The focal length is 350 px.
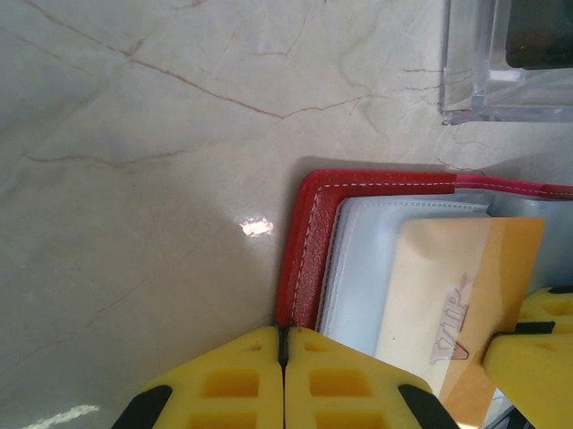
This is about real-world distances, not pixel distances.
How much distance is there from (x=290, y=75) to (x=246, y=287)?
48 millimetres

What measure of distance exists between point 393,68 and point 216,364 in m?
0.078

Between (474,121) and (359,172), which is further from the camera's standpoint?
(474,121)

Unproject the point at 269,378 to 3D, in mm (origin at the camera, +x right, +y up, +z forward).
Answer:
(-2, -30, 65)

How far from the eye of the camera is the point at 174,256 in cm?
7.0

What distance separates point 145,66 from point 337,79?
1.59 inches

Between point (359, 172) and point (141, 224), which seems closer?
point (141, 224)

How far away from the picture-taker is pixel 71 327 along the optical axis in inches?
2.53

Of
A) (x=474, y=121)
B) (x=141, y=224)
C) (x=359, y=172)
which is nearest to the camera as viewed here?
(x=141, y=224)

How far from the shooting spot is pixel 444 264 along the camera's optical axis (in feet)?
0.349

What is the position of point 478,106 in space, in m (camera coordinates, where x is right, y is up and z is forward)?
(0.058, 0.032, 0.103)

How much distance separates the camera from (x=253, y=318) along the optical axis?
88 millimetres

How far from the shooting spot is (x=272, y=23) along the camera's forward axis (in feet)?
0.213

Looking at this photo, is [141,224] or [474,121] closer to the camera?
[141,224]

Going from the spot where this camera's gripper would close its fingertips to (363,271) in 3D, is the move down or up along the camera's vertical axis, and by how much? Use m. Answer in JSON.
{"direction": "up", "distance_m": 0.020}

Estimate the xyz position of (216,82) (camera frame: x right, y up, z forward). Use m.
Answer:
(-0.012, 0.024, 0.063)

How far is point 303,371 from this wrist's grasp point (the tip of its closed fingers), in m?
0.027

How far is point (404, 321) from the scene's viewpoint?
0.108 m

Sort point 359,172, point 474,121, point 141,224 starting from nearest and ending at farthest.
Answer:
point 141,224 < point 359,172 < point 474,121

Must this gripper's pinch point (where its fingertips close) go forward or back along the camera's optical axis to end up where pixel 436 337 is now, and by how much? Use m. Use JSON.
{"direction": "forward", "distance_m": 0.022}

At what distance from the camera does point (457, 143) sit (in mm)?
108

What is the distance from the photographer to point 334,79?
76 mm

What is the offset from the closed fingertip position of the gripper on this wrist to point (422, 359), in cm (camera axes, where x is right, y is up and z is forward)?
(4.6, -1.3, 2.4)

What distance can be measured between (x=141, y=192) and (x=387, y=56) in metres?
0.063

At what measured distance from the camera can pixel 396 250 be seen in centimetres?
9.7

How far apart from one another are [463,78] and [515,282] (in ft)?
0.231
